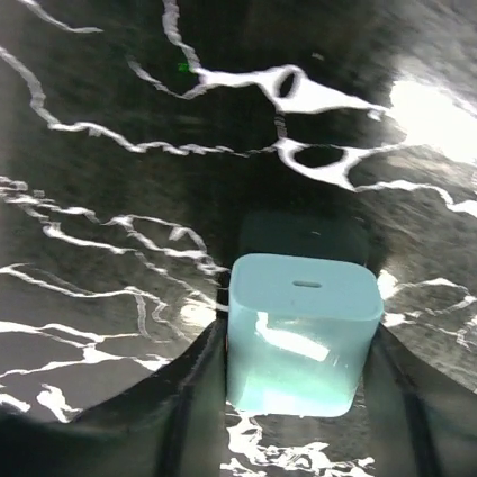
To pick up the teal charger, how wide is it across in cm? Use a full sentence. A gripper closing on the teal charger needs an opening of about 4.0 cm.
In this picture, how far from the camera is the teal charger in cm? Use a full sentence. The distance between the lens and the teal charger is 11.5 cm.
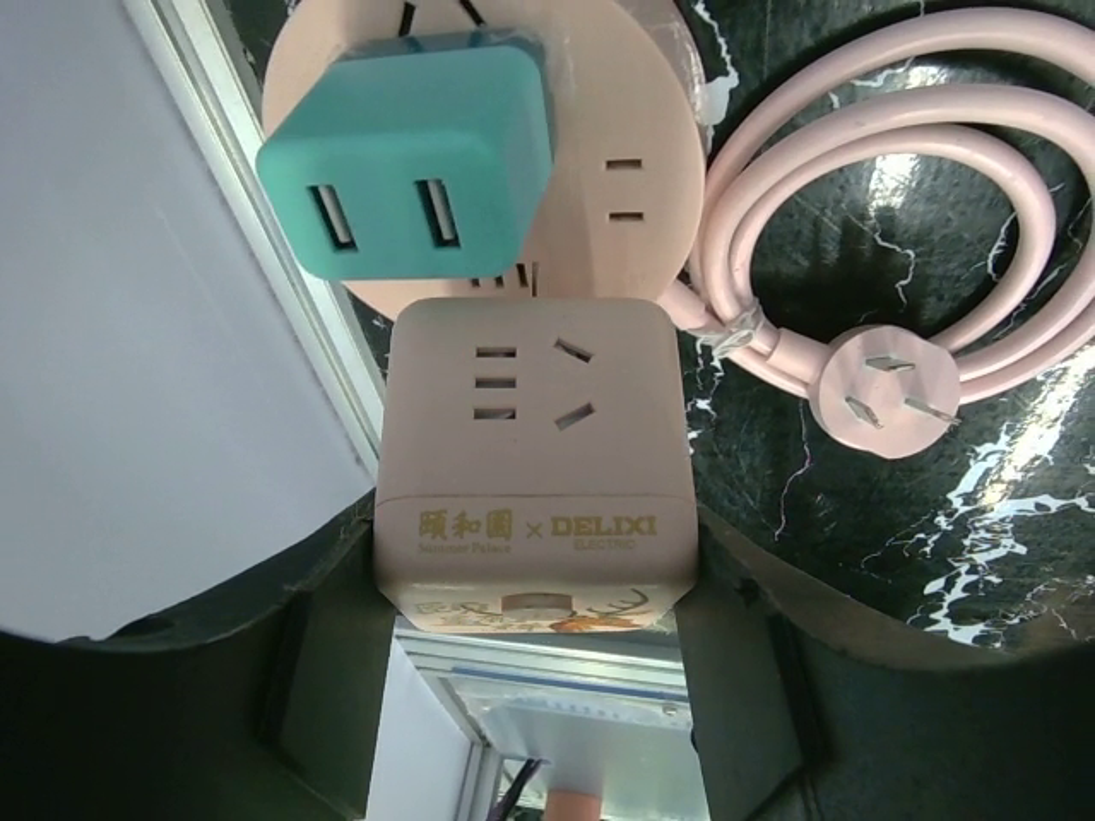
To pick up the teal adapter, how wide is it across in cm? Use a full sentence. A gripper closing on the teal adapter needs an opening of about 5.1 cm.
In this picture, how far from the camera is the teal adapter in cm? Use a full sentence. The distance between the lens and the teal adapter is 9.9 cm.
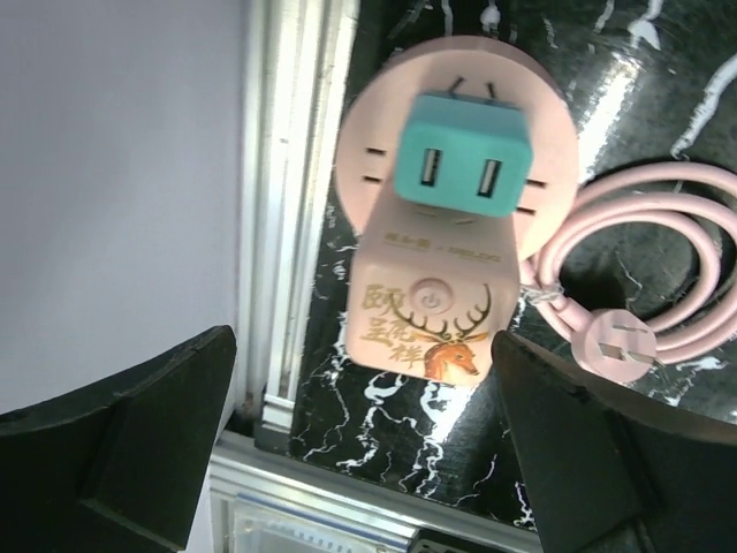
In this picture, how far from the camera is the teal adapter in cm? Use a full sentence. The distance between the lens and the teal adapter is 13.5 cm.
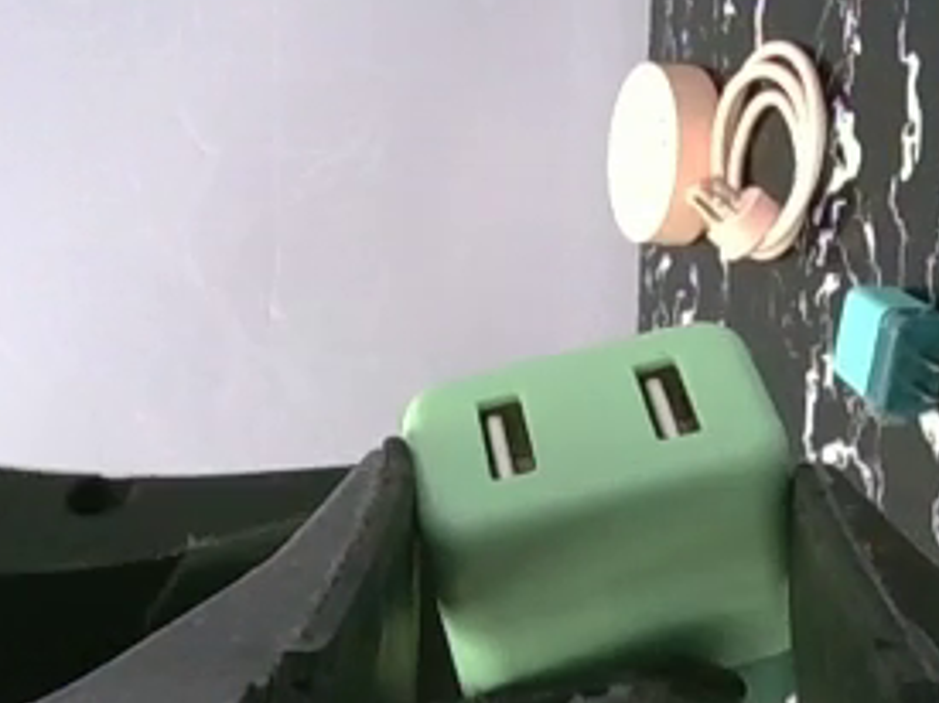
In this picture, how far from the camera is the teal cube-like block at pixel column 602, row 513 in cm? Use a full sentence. The distance between the lens and the teal cube-like block at pixel column 602, row 513 is 13.6 cm.
